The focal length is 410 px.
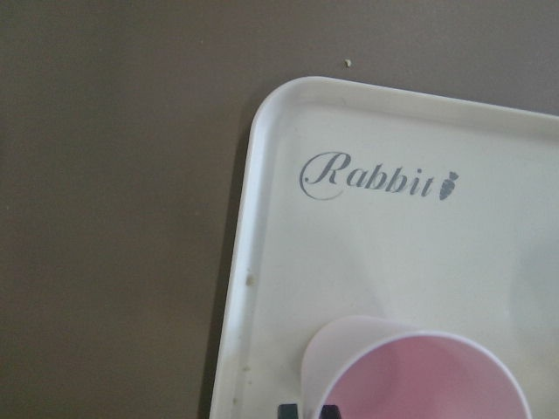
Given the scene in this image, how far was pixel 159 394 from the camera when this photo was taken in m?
0.205

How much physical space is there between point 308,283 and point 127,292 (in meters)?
0.093

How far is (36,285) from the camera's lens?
0.667ft

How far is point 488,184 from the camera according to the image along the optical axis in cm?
22.8

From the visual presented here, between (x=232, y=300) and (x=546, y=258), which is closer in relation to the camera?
(x=232, y=300)

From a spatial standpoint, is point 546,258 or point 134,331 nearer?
point 134,331

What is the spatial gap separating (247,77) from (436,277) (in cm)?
15.0

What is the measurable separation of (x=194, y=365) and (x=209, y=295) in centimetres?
3.6

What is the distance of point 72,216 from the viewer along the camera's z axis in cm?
20.7

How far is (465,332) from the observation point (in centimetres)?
22.0

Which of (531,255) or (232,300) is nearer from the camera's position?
(232,300)

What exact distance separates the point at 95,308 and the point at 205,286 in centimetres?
5.6

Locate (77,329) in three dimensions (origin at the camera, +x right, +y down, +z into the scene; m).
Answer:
(-0.102, 0.059, 0.203)

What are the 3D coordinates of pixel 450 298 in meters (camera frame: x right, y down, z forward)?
(0.093, 0.047, 0.221)

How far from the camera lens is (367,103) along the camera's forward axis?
0.223m

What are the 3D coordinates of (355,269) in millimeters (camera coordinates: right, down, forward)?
(41, 31, 217)

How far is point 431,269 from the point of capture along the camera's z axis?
22.1cm

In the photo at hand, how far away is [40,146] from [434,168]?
210 millimetres

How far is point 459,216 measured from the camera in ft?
0.737

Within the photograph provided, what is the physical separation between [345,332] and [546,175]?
14.6 cm

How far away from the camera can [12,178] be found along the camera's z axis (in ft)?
0.676
